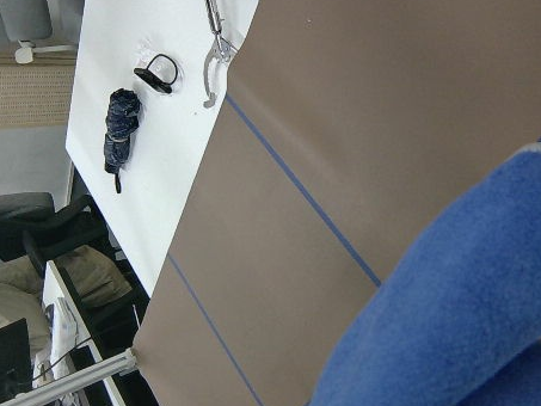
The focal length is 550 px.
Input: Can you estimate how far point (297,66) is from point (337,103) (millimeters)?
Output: Between point (337,103) and point (297,66), the distance is 79 mm.
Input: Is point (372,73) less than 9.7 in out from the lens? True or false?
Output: False.
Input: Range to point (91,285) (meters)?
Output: From the lens, point (91,285) is about 2.553 m away.
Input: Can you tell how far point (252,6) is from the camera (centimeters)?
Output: Measured from the camera, point (252,6) is 89.5 cm away.
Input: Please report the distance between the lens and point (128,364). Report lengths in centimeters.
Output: The estimated depth of point (128,364) from the camera is 135.8 cm.
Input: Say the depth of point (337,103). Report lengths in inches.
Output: Point (337,103) has a depth from the camera of 25.8 in.
